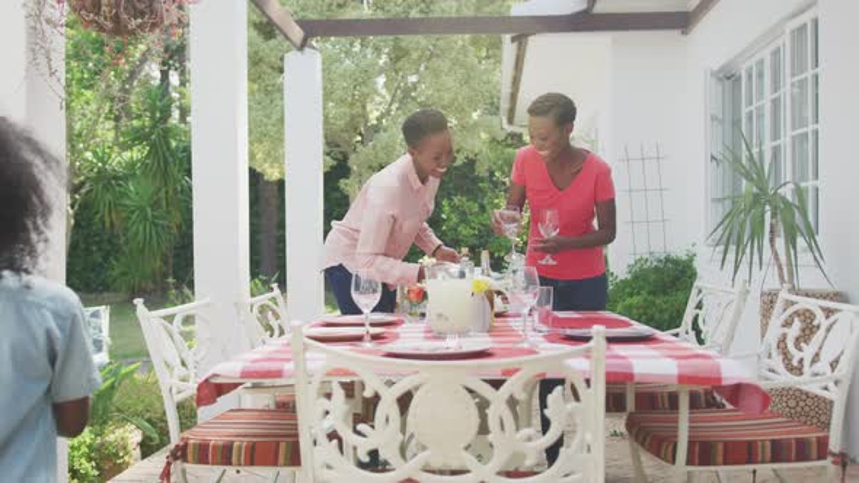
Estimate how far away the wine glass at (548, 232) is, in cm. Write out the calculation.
Edges: (548, 209), (548, 265)
Real size ≈ 21.7 cm
Apparent size = 265 − 209 = 56 px
Focal length ≈ 990 px
Depth = focal length × real size / apparent size = 990 × 21.7 / 56 = 383.6 cm
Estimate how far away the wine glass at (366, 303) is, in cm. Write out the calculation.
Edges: (371, 278), (363, 344)
Real size ≈ 20.4 cm
Apparent size = √((371 − 363)² + (344 − 278)²) = 66 px
Depth = focal length × real size / apparent size = 990 × 20.4 / 66 = 306.0 cm
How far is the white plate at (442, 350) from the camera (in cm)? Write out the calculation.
Edges: (381, 350), (489, 350)
Real size ≈ 29.3 cm
Apparent size = 489 − 381 = 108 px
Depth = focal length × real size / apparent size = 990 × 29.3 / 108 = 268.6 cm
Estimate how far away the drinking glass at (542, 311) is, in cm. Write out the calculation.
Edges: (546, 286), (542, 331)
Real size ≈ 14.6 cm
Apparent size = √((546 − 542)² + (331 − 286)²) = 45 px
Depth = focal length × real size / apparent size = 990 × 14.6 / 45 = 321.2 cm
